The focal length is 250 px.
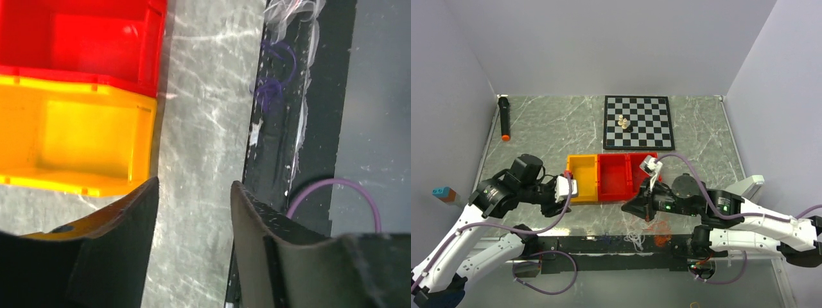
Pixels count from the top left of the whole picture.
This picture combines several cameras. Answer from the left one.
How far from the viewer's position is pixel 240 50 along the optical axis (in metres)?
0.342

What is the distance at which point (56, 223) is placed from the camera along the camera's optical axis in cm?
35.5

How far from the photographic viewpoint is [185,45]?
13.56 inches

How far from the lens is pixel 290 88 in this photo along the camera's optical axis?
338 millimetres

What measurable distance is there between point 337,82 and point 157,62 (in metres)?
0.239

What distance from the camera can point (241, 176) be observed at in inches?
13.57

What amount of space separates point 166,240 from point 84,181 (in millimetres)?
135

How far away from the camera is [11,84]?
27.7 cm

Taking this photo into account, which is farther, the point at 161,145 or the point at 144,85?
the point at 161,145

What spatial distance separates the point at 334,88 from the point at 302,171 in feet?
0.391

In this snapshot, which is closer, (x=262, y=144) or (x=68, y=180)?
(x=68, y=180)

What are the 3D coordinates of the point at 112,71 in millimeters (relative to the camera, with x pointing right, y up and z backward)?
(-129, 116, -348)

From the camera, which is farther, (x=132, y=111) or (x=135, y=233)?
(x=132, y=111)

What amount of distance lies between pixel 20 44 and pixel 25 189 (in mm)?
194

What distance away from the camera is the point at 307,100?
335 millimetres

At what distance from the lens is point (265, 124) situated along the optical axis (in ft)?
1.120

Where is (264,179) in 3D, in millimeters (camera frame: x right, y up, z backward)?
(81, -32, -342)
